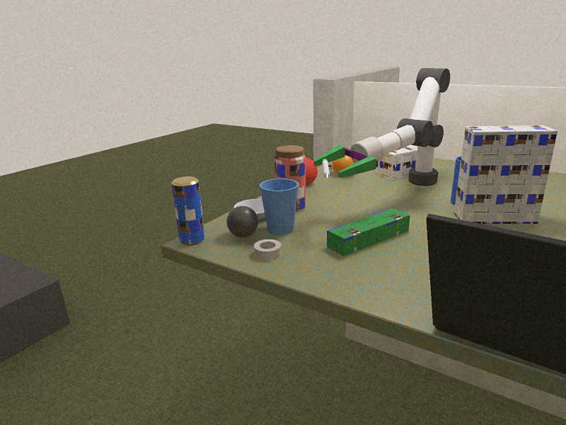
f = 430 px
Query: Which one is less deep in the scene, pixel <436, 160> or the ball seen at <242, 221>?
Result: The ball seen at <242, 221> is nearer the lens.
Query: Which one is less deep in the scene, the box seen at <397, 163> or pixel <462, 185>?
Result: Pixel <462, 185> is nearer the lens.
Query: Which one is less deep in the scene, pixel <182, 400> or pixel <507, 133>?
Result: Pixel <507, 133> is nearer the lens.
